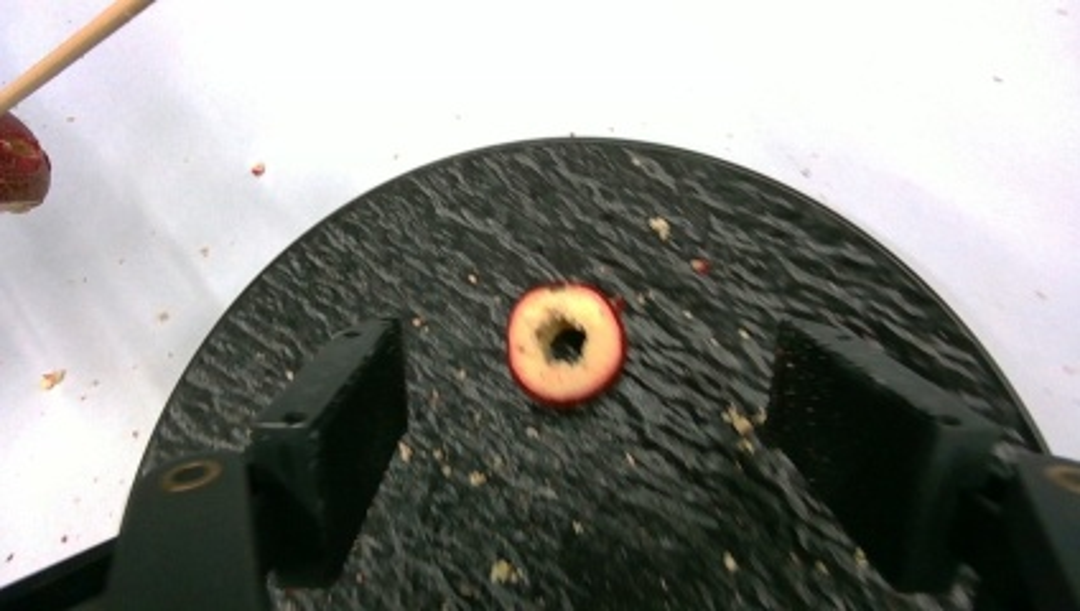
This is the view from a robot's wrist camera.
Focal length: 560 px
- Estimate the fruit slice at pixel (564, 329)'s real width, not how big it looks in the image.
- 2.7 cm
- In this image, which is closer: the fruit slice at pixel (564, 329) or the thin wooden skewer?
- Should be the fruit slice.
